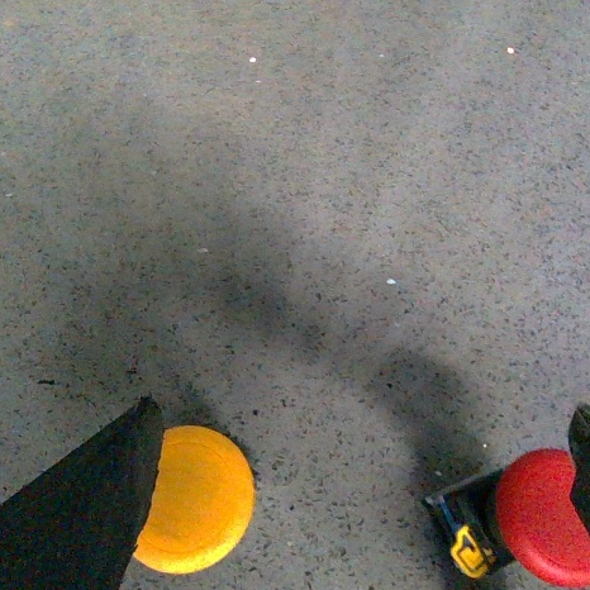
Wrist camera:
Query: The yellow button seen at 204,496 - right of the hand or not?
[a] No
[b] Yes
Result: a
Query: From the jaws, how far left or right is the red button seen at 543,532?
[a] right 2.2 inches
[b] left 2.2 inches
Result: a
Query: How much do I need to move up or down, in my own frame, to center the gripper on the yellow button seen at 204,496?
[a] down 1.8 inches
[b] up 1.8 inches
Result: a
Query: the depth at the red button seen at 543,532?
[a] 12.2 inches
[b] 5.7 inches
Result: b
